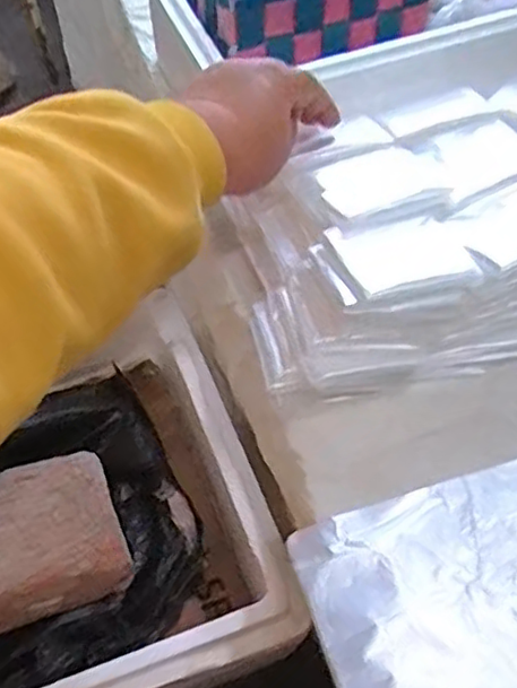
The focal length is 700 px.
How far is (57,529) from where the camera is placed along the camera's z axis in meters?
0.489

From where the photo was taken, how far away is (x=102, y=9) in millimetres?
1514

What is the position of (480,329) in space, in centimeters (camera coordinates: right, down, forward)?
(14.7, -0.8, 48.3)

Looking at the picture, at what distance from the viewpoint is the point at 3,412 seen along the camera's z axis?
0.281 m

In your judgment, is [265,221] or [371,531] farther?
[265,221]

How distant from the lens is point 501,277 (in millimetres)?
460

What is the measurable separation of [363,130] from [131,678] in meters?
0.413

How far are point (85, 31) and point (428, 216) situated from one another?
1.292 meters

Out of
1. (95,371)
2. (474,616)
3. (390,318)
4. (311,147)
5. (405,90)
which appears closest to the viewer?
(474,616)

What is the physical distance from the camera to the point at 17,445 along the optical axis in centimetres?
55.6

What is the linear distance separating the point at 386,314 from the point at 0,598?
31.8 cm

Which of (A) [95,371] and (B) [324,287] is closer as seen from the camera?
(B) [324,287]

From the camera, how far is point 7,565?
0.467 metres

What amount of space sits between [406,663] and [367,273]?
228mm

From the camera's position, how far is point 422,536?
420 mm

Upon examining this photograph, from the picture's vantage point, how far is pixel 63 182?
31.4 cm

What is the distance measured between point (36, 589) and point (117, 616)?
6.4cm

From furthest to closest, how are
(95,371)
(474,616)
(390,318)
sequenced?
(95,371)
(390,318)
(474,616)

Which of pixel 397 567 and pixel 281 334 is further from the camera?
pixel 281 334

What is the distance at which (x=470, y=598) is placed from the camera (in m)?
0.399

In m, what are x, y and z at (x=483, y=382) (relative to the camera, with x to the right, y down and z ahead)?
(0.149, 0.027, 0.477)

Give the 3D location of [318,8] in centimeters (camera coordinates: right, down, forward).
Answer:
(4.5, -25.8, 58.6)

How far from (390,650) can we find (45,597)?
240 millimetres
